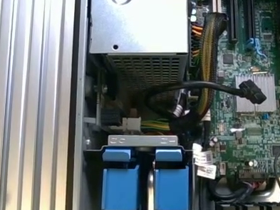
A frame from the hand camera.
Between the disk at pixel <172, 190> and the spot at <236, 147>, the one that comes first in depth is the disk at pixel <172, 190>.
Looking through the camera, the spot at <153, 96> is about 262 mm away.
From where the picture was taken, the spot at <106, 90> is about 209 mm away.
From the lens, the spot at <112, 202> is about 172 mm away.
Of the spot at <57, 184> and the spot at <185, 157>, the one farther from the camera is the spot at <57, 184>.
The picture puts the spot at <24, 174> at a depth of 343 mm.
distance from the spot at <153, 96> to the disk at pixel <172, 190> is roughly 109 mm
